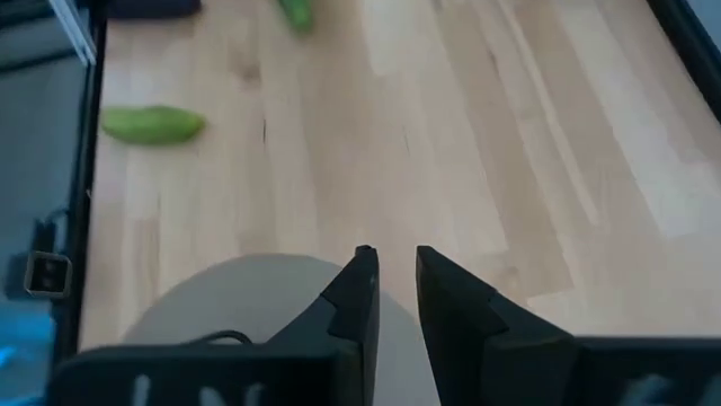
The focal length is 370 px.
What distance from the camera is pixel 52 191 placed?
46.0cm

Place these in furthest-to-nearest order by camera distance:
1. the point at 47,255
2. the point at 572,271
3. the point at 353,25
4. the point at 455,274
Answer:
the point at 353,25 → the point at 47,255 → the point at 572,271 → the point at 455,274

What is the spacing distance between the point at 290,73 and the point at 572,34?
1.146 ft

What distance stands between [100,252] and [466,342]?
488 millimetres

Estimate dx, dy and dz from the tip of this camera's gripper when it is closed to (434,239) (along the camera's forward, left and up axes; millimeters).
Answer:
(265, -66, -22)

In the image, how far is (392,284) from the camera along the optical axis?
0.365m

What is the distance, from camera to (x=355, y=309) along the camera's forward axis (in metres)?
0.066

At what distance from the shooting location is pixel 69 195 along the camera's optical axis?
453 mm

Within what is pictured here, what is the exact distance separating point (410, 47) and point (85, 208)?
45.5 centimetres

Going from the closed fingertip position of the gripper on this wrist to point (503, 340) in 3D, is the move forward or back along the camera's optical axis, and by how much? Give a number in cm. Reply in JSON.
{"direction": "back", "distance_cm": 5.3}

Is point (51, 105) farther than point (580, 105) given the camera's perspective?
Yes

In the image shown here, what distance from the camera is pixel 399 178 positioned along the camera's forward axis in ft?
1.319

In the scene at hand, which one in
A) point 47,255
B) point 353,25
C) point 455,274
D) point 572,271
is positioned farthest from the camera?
point 353,25

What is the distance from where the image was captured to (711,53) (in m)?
0.382

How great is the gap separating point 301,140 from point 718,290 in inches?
16.98

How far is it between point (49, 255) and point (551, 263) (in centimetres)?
52.1

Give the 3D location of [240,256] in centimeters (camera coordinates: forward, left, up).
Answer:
(39.8, 13.0, -6.1)

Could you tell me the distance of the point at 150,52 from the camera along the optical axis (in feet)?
1.709

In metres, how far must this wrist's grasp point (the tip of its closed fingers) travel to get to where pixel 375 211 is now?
0.284

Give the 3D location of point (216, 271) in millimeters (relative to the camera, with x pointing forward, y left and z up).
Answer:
(395, 155, -77)

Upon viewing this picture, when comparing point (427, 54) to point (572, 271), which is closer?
point (572, 271)

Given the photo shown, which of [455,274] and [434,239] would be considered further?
[434,239]

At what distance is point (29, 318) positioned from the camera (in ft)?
1.301

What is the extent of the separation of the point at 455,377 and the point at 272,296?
0.330 metres

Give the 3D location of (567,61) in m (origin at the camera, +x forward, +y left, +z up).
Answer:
(0.421, -0.242, 0.162)

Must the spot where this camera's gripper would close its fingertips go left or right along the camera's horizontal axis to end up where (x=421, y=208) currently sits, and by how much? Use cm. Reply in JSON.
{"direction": "right", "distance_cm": 5.6}

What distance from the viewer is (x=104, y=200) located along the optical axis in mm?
450
